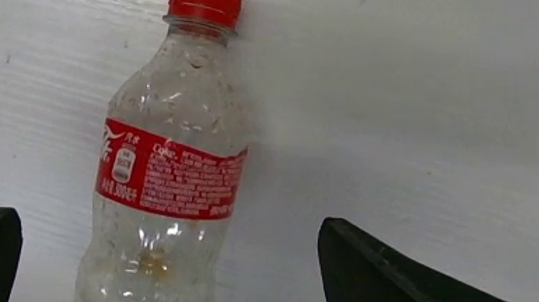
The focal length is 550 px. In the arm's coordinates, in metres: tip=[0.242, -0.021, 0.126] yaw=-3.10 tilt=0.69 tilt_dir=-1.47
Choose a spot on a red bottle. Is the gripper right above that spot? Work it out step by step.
Red bottle: pixel (166, 189)
Spot straight below the gripper: (181, 175)
Gap right in the picture ≈ -0.005 m
Gap up in the picture ≈ -0.006 m
Picture right, in the arm's axes = (cos(yaw), sin(yaw)) = (cos(-3.10), sin(-3.10)) = (-0.999, -0.042)
Picture up, in the arm's axes = (-sin(yaw), cos(yaw)) = (0.042, -0.999)
Move = gap right × picture right + gap up × picture up = -0.005 × (-0.999, -0.042) + (-0.006) × (0.042, -0.999) = (0.005, 0.006) m
Target = tip + move = (0.242, -0.021) + (0.005, 0.006) = (0.247, -0.015) m
Distance to move = √(0.005² + 0.006²) = 0.008 m
Lined up (within 0.02 m)? 0.008 < 0.02, so yes
